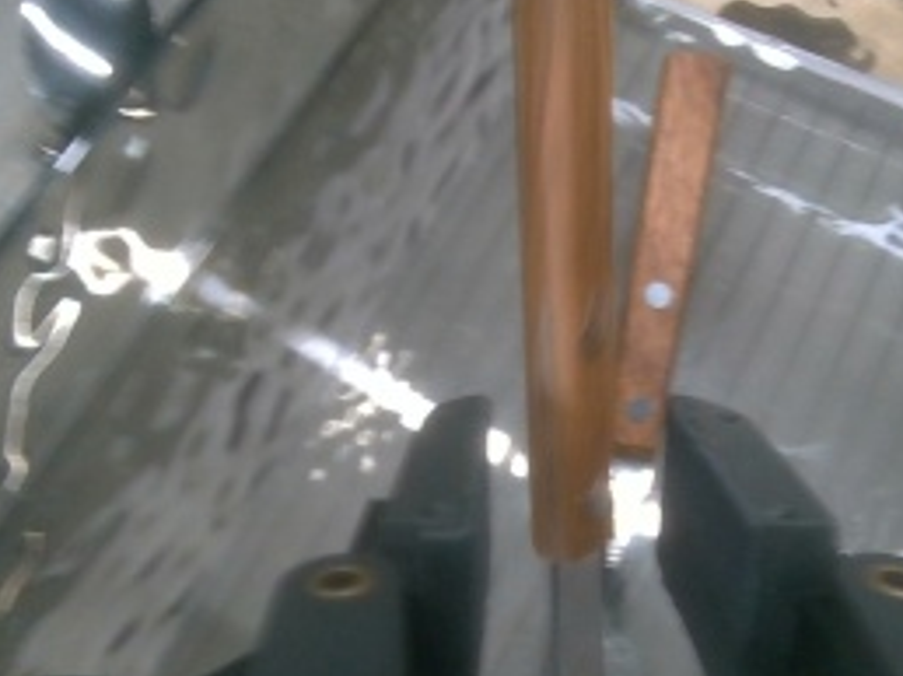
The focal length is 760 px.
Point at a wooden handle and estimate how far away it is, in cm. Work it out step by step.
Pixel: (694, 78)
Opposite edges: (630, 458), (698, 53)
Apparent size = √((698 - 630)² + (458 - 53)²) = 411 px
Physical size ≈ 9.8 cm
Depth = focal length · physical size / apparent size = 760 · 9.8 / 411 = 18.1 cm
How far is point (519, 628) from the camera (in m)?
0.174
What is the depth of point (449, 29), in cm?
22.4
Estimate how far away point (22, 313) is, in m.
0.199
